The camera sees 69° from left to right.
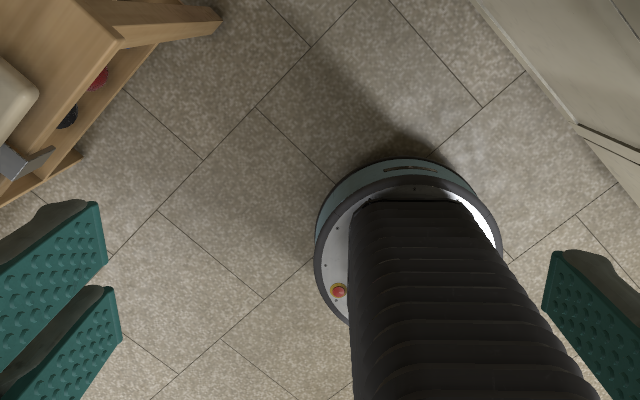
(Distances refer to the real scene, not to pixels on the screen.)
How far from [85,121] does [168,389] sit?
1.06 metres

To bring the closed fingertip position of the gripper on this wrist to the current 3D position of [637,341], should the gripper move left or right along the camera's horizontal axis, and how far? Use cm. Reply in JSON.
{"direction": "right", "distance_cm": 6.1}

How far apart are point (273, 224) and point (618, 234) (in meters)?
1.07

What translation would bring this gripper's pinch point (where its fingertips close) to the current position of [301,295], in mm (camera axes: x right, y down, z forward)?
(-64, 298, 1435)

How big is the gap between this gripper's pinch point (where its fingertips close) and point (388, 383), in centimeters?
53.6

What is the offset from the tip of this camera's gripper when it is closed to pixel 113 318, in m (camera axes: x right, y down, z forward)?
(-0.061, 0.013, 0.002)

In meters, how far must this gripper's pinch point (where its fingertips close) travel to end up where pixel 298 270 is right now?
1.42

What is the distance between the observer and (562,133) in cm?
134.8

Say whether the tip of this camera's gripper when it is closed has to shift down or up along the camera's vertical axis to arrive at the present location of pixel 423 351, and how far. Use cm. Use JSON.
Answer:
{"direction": "down", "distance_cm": 18.7}

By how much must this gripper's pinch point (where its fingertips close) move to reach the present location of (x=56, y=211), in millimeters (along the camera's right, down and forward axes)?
(-66, -18, -17)

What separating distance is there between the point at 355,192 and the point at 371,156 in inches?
9.53

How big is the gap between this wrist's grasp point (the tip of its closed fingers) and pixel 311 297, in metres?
1.47

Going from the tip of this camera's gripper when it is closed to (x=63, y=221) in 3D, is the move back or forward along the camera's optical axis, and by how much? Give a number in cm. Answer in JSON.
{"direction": "back", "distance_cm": 2.0}

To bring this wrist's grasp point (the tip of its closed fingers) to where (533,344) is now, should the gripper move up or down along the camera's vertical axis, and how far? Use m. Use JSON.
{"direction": "down", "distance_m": 0.180}

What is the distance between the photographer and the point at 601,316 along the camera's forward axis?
4.11 inches

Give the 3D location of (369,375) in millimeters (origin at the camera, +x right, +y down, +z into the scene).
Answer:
(71, 250, 670)

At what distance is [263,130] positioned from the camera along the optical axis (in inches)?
53.67

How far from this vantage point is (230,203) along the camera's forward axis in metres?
1.45

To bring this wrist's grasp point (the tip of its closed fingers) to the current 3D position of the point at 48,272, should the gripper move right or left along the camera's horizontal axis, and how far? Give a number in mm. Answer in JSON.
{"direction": "left", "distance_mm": 62}

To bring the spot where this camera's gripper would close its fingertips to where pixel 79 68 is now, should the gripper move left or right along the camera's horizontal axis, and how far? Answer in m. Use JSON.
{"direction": "left", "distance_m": 0.292}
